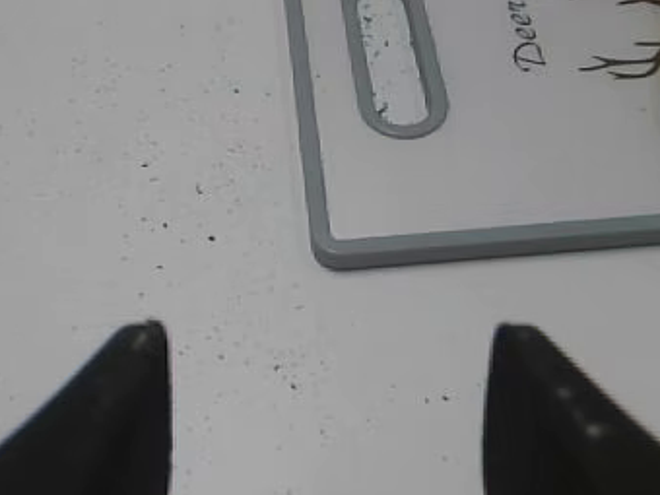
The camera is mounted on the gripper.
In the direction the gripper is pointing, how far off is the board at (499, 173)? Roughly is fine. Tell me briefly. Close to 11 inches.
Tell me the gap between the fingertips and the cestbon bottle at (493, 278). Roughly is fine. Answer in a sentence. I don't see the cestbon bottle anywhere in the frame.
